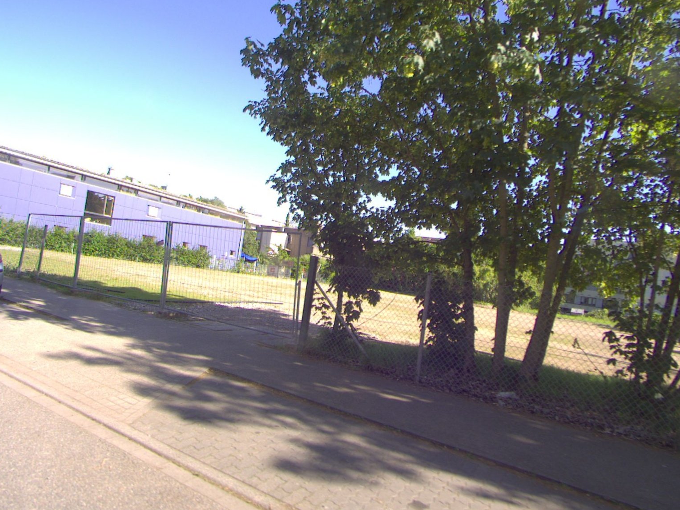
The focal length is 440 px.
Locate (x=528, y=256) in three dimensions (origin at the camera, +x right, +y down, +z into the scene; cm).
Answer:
(337, 2, 798)

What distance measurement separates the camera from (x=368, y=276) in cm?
761

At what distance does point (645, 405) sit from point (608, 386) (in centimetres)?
143

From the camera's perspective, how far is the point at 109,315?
28.6ft

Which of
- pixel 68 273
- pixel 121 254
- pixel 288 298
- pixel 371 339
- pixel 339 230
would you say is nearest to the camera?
pixel 339 230

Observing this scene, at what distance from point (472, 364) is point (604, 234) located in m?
2.71

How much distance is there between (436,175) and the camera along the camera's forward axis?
675cm

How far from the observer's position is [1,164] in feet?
110

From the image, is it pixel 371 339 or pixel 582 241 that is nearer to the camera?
pixel 582 241

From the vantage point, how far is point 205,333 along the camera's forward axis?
8.20m

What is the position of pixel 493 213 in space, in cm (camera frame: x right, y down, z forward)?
(317, -82, 921)

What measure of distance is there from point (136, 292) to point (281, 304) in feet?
15.7

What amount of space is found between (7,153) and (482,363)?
39168 millimetres

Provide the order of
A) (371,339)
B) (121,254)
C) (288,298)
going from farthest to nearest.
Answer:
(121,254)
(288,298)
(371,339)

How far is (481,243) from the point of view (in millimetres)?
6760

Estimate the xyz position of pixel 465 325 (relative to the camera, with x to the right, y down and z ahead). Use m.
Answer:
(2.10, 1.14, 7.37)

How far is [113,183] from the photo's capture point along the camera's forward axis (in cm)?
4071

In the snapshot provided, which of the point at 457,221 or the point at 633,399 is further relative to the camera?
the point at 457,221

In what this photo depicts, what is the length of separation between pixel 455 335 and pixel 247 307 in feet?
26.2

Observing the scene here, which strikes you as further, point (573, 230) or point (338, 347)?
point (573, 230)

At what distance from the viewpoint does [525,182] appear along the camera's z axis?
593 centimetres

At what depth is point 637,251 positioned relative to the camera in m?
6.87

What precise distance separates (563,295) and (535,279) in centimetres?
108
